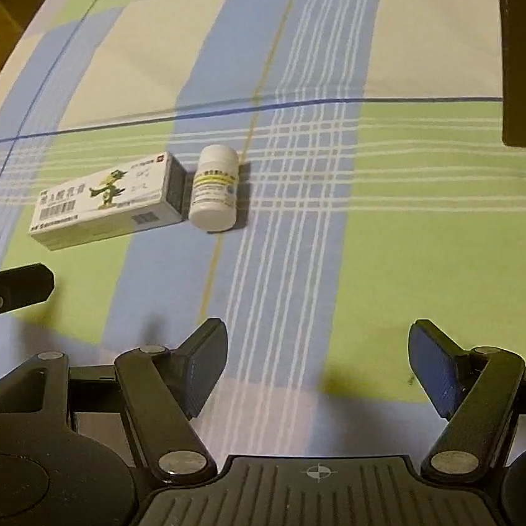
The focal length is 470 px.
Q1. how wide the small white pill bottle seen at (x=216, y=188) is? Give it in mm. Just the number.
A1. 26

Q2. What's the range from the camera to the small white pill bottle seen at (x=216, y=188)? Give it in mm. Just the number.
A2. 260

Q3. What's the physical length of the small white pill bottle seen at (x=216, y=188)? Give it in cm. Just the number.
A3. 5.3

